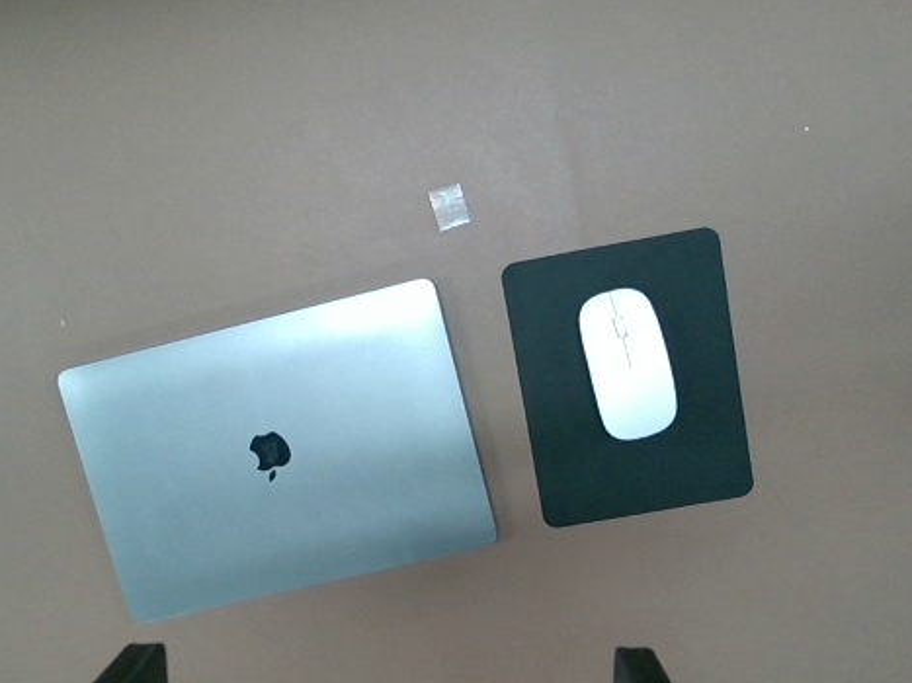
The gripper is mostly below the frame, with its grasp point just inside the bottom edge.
**Question:** how far till the fingertips are even with the white mouse at <621, 336>
Give it in millimetres. Number only.
**Answer:** 399

**Question:** how far till the fingertips are even with the silver laptop at <284, 453>
Give it in millimetres. Number only.
**Answer:** 414

**Question:** Report the horizontal and vertical correction that brings the gripper in line with the white mouse at <621, 336>. Give it in millimetres.
**Answer:** right: 143, up: 59

**Question:** Which way to the silver laptop at <284, 453> from the tool tip, left or right?
**Answer:** left

